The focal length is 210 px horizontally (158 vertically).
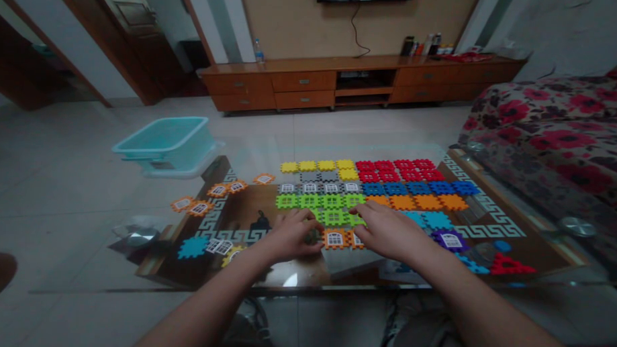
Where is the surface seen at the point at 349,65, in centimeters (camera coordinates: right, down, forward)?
(37.6, -128.2, 179.4)

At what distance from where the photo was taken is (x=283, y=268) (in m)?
0.726

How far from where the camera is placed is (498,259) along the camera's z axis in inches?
15.21

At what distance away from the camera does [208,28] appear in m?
1.556

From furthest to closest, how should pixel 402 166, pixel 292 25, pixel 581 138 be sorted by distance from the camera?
pixel 292 25, pixel 581 138, pixel 402 166

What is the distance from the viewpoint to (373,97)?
1.826 metres

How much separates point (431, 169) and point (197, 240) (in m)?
0.648

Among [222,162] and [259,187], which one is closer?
[222,162]

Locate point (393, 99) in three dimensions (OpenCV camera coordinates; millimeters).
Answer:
(744, -843, 1731)

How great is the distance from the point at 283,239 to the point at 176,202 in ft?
1.167

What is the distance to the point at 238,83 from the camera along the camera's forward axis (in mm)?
1643

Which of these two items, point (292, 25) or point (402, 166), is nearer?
point (402, 166)

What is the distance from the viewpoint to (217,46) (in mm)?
1653

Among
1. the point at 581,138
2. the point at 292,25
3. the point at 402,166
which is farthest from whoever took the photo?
the point at 292,25

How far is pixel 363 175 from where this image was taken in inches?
23.01

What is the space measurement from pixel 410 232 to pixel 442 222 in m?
0.241

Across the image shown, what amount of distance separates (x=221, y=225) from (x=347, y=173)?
590 mm

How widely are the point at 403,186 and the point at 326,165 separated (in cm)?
22.8

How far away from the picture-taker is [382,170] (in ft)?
1.977

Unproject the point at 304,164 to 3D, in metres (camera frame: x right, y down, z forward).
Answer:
(-0.010, -0.036, 0.637)

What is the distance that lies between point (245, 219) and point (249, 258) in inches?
22.51

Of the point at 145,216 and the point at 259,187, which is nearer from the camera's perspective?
the point at 145,216

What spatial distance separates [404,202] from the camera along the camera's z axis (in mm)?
497
